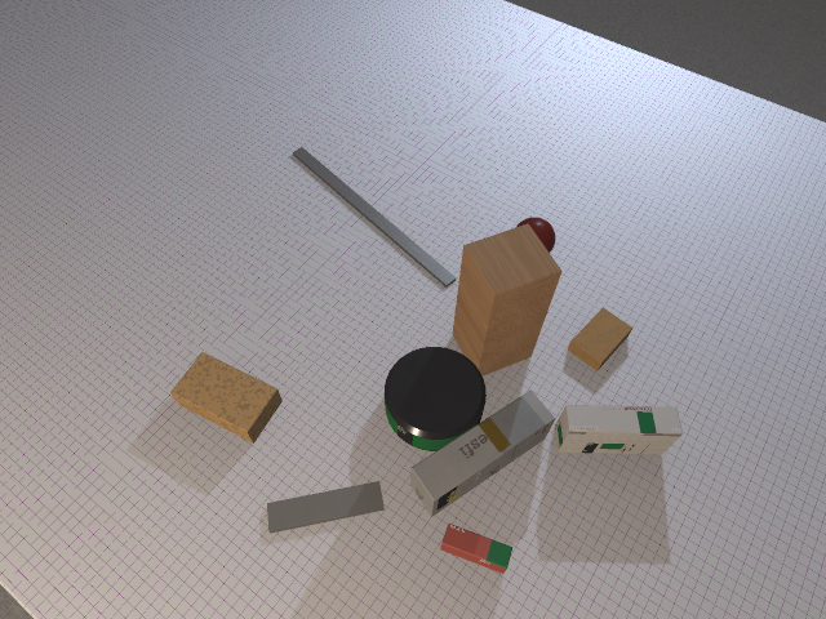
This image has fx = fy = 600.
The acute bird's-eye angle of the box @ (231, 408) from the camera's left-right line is 27°.
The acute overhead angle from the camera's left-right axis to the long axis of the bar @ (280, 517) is 12°.
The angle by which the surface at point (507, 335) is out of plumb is 0°.
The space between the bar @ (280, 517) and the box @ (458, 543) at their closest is 2.0 inches.
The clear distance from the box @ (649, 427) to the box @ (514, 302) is 2.7 inches.
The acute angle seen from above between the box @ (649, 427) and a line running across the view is 1°.
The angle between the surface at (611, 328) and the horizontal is 0°.
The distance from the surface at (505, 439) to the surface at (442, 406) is 2.3 inches.
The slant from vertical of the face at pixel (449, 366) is 90°.
